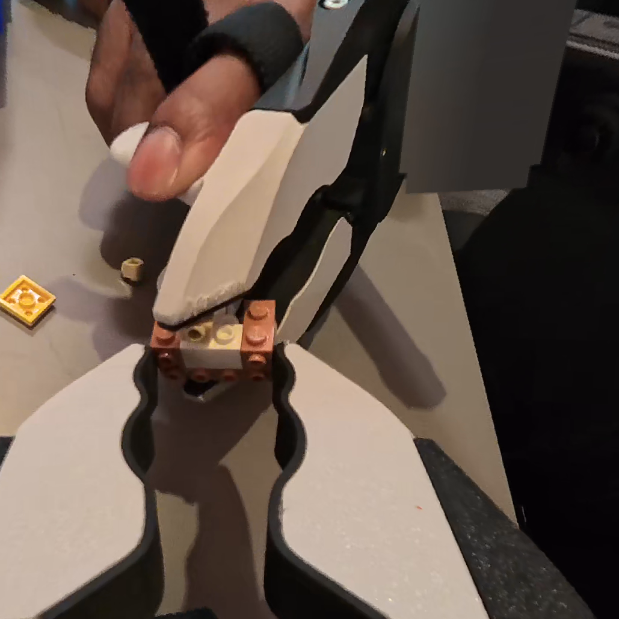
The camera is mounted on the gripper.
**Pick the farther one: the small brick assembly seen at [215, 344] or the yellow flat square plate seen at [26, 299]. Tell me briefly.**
The yellow flat square plate is further.

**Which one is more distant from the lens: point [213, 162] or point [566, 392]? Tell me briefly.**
Point [566, 392] is farther.

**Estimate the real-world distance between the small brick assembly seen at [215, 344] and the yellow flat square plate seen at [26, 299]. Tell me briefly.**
Straight line: 10.9 centimetres.

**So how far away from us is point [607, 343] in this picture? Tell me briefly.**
I'd estimate 25.4 centimetres.

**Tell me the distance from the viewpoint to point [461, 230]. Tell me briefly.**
I'd say 38.9 centimetres.

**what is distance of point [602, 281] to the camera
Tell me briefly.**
Around 26.6 centimetres.

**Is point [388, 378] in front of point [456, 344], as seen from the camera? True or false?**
True.

